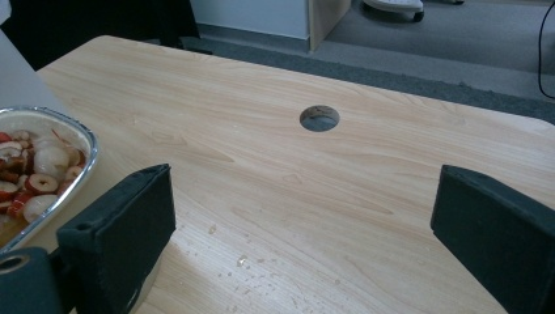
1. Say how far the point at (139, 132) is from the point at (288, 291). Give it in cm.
Somewhere around 28.5 centimetres.
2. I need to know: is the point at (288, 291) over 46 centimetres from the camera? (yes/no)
no
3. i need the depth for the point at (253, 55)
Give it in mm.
1649 millimetres from the camera.
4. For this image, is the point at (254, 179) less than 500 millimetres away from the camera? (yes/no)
yes
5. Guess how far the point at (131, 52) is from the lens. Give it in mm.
The depth is 543 millimetres.
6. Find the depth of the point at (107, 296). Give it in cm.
It's roughly 5.9 centimetres from the lens.
